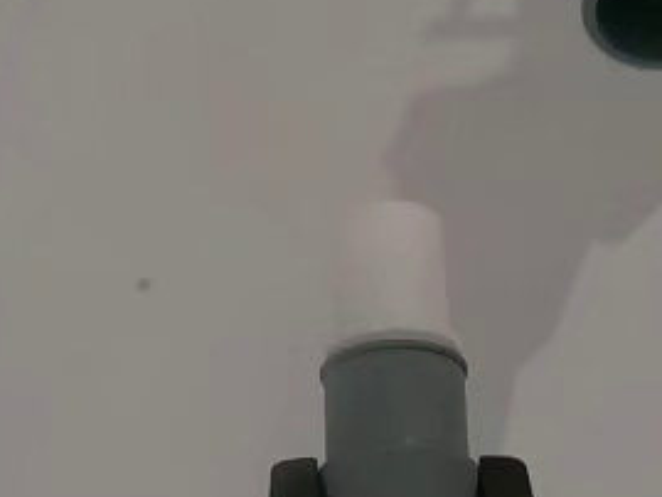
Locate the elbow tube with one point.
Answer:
[394, 414]

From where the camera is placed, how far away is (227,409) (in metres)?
0.296

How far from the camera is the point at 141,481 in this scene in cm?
28.7

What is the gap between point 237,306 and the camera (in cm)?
32.0

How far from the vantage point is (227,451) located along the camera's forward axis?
0.287 meters

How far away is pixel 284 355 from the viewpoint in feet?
1.002
